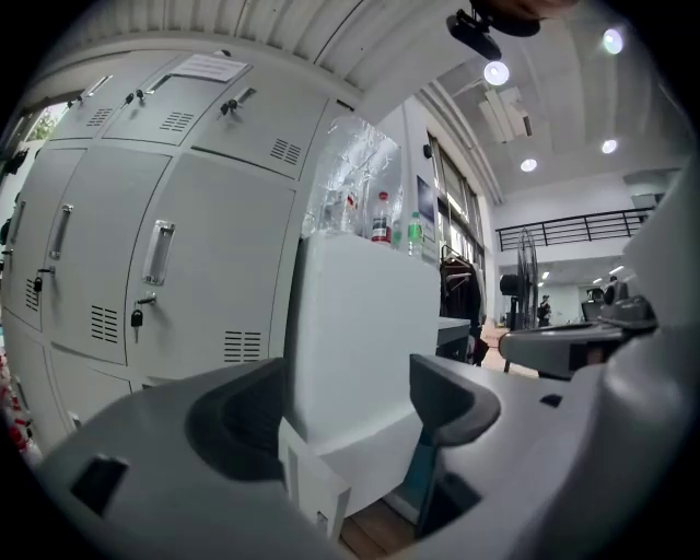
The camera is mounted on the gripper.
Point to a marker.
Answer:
No marker in view, so I can't say.
How far apart are point 386,416 and point 464,303 in real space, point to point? Reply in plain English.
Answer:
The segment joining point 386,416 and point 464,303 has a length of 154.3 cm.
How long would a straight line from point 269,294 to point 374,163 be? Reply in plain English.
Answer:
Taking depth into account, point 269,294 and point 374,163 are 66.4 cm apart.
